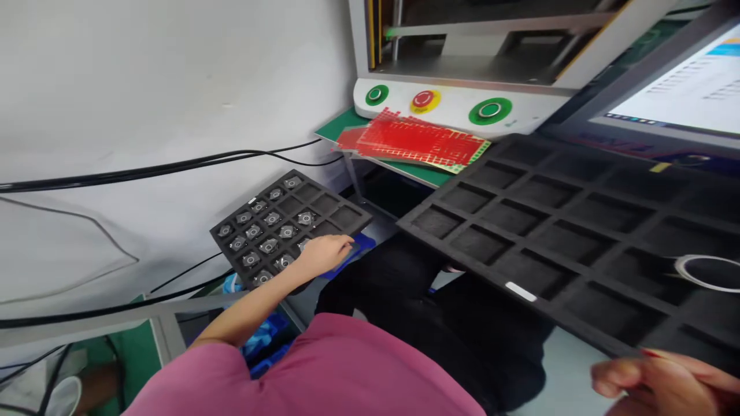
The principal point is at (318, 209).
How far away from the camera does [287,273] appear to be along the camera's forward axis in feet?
1.029

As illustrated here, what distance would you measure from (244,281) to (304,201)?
0.299 m

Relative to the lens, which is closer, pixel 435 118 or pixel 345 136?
pixel 435 118

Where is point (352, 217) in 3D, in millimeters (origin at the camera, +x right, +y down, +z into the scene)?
(82, 27, 446)

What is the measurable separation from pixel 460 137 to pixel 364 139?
7.53 inches

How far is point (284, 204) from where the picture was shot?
513 millimetres

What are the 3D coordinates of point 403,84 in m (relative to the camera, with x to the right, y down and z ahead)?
(0.190, -0.366, 0.413)

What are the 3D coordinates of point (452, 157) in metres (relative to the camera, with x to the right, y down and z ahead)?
(0.261, -0.131, 0.359)

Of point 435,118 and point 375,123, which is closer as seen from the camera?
point 435,118

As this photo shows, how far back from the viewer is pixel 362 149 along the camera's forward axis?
0.444 metres

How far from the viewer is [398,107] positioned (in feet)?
1.406

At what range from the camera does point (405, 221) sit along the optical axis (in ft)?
1.034

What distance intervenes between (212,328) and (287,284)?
0.447 feet

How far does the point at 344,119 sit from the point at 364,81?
11.6 cm

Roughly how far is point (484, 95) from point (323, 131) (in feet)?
1.175

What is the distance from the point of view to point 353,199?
1.097 metres

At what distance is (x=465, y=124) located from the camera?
0.364 metres

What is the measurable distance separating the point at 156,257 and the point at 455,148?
981mm

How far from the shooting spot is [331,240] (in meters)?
0.324

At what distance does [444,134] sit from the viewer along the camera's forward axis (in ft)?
1.235
